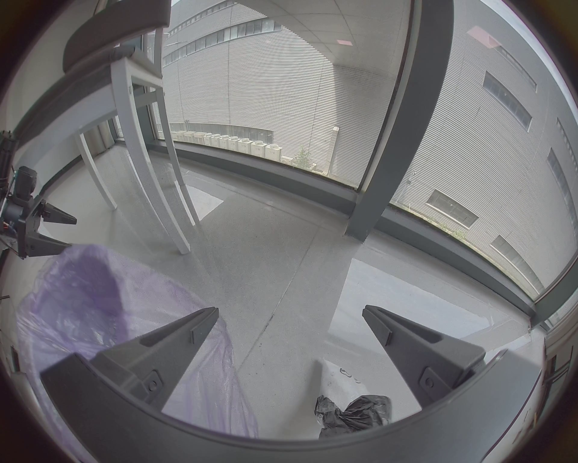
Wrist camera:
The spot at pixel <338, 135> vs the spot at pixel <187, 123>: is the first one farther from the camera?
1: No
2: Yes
1
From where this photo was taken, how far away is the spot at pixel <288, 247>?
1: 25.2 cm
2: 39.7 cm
2
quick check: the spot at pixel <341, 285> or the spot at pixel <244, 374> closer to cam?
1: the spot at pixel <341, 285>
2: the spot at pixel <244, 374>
2
